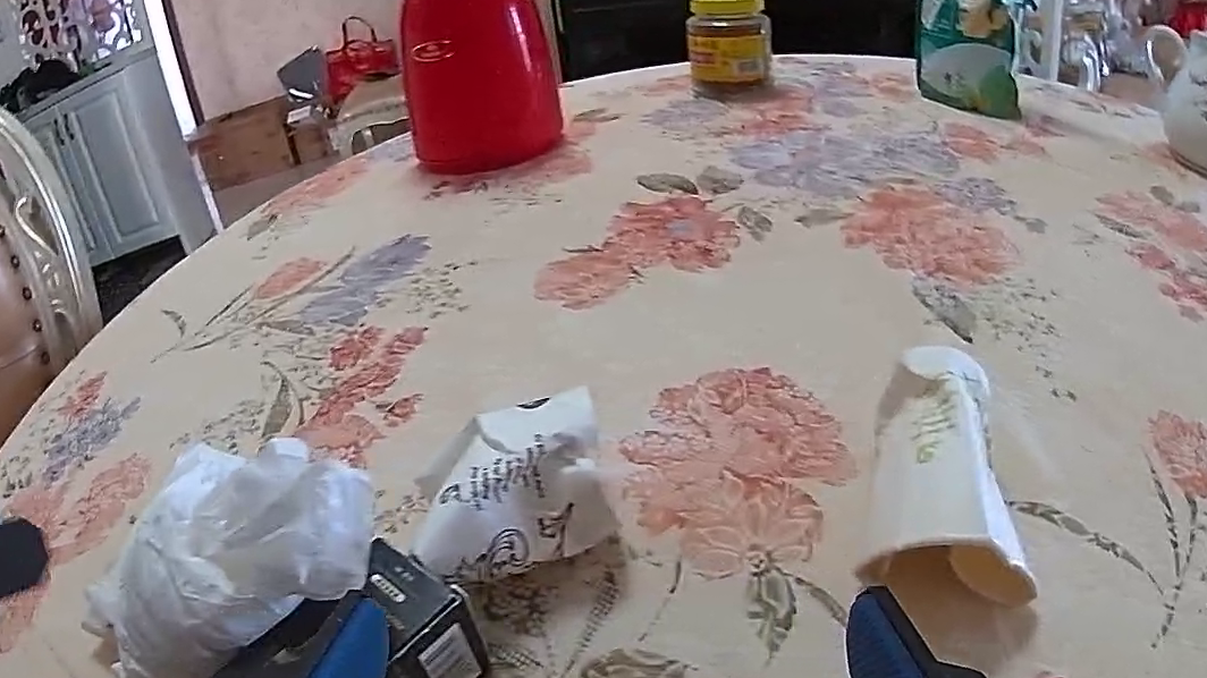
Counting the paper cup and the red thermos, how many lie further right in the image than the red thermos: none or one? Return JSON.
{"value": "one"}

Sliding a ruler held flat across the picture from its bottom edge upward, which of the paper cup or the green pouch does the ruler reach first? Return JSON.
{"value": "the paper cup"}

Placing cropped thumbnails of the red thermos and the paper cup side by side in their original left-to-right order, which would be at the right end, the paper cup or the red thermos? Return JSON.
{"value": "the paper cup"}

Would a person facing the camera see the yellow-lidded jar to the right of the green pouch? Return JSON.
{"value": "yes"}

Sweeping the gripper from the image's right edge toward its left edge, which object does it meet first, the yellow-lidded jar or the green pouch? Return JSON.
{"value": "the green pouch"}

If depth is the z coordinate along the optical axis, pointing away from the lens, is the depth of the paper cup higher than that of the red thermos? Return JSON.
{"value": "no"}

